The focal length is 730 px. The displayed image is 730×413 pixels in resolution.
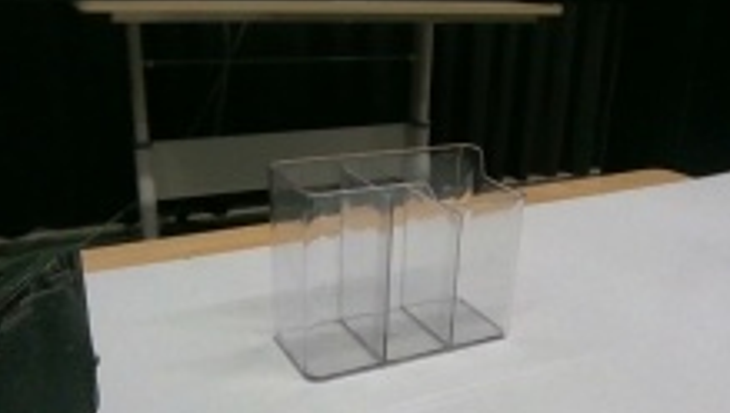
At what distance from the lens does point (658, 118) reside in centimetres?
165.2

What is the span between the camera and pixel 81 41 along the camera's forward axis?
2120mm

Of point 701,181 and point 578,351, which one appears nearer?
point 578,351

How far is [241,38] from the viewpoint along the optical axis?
6.791 feet

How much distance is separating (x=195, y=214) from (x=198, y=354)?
2012 millimetres

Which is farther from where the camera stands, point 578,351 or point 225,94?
point 225,94

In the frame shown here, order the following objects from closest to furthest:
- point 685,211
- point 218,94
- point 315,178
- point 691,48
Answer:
point 315,178
point 685,211
point 691,48
point 218,94

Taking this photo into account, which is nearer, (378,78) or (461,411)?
(461,411)

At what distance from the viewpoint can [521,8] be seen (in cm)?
147.7

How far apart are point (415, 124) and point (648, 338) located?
5.266 ft

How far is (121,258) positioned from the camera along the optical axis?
561 millimetres

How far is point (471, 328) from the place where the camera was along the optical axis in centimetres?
40.4

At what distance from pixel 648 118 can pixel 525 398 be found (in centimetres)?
144.4

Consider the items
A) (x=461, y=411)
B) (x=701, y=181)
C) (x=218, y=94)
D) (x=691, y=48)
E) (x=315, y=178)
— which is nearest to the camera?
(x=461, y=411)

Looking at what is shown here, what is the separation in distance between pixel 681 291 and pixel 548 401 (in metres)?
0.183

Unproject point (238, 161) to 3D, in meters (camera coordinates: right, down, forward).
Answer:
(-0.326, -0.114, 1.889)

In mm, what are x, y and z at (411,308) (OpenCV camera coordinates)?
(25, 54, 381)

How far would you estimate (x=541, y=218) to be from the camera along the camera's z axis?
62.2 centimetres

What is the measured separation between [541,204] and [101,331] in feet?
1.335

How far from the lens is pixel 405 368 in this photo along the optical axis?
0.383m

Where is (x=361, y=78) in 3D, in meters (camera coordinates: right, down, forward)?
(-0.009, -0.390, 2.246)

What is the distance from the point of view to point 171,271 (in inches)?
19.31

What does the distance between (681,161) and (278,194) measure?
1463 millimetres
